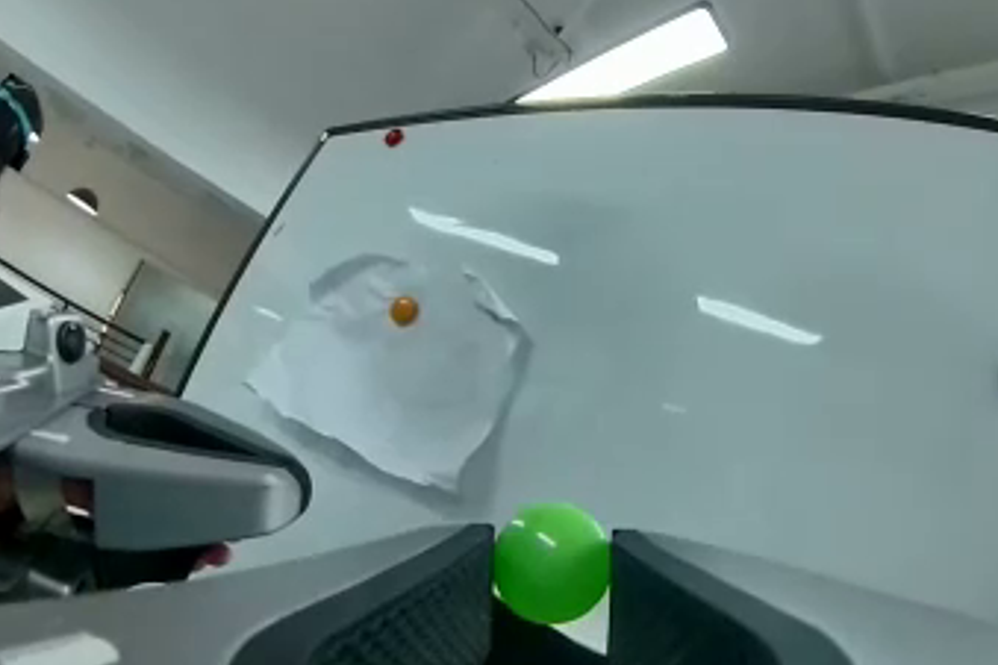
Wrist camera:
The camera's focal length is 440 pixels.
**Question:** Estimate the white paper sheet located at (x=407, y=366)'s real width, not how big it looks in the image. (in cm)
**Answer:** Close to 19.3 centimeters.

